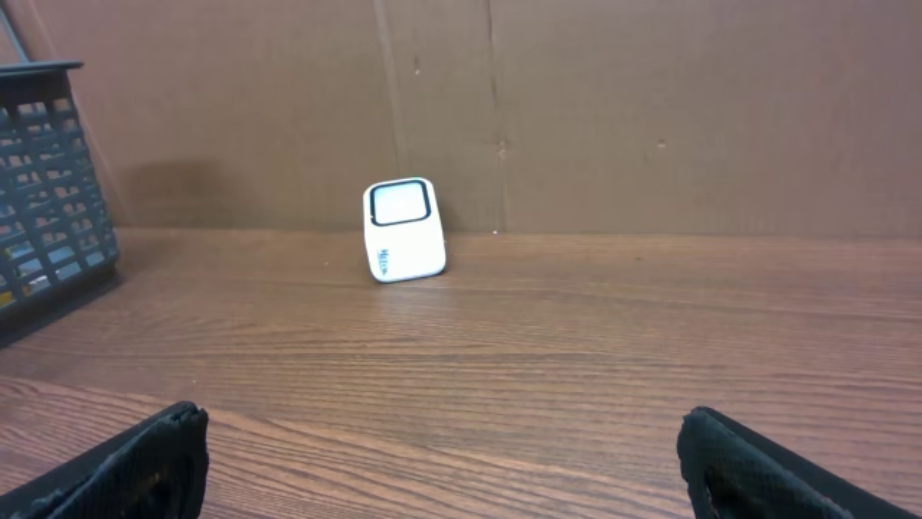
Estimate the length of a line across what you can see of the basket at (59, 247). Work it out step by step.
Real size ≈ 26.8 cm
Opposite edges: (59, 62), (59, 294)
Apparent size = 294 - 62 = 232 px
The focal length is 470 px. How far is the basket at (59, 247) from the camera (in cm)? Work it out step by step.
Depth = focal length · real size / apparent size = 470 · 26.8 / 232 = 54.3 cm
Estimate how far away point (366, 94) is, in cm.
63.0
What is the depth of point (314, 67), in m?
0.637
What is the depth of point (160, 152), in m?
0.805
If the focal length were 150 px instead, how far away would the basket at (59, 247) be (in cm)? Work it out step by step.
Depth = focal length · real size / apparent size = 150 · 26.8 / 232 = 17.3 cm
